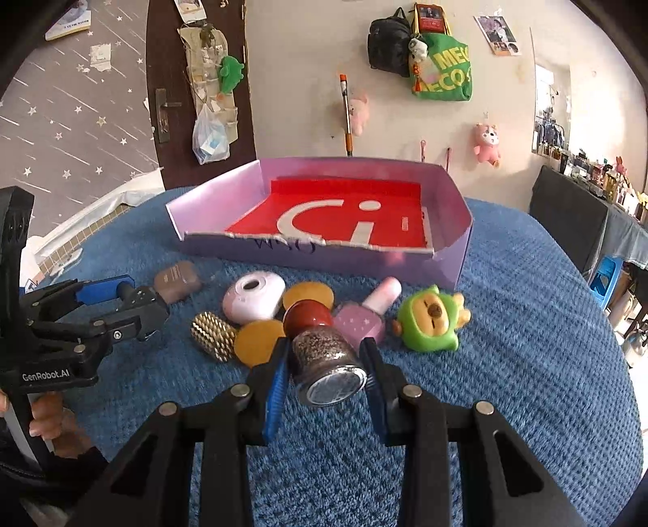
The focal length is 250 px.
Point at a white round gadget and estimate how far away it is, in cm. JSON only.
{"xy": [253, 299], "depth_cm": 17.7}
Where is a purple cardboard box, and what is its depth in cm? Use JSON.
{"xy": [201, 215], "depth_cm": 30.2}
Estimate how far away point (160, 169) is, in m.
0.764
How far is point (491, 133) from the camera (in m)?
0.917
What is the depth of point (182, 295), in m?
0.210
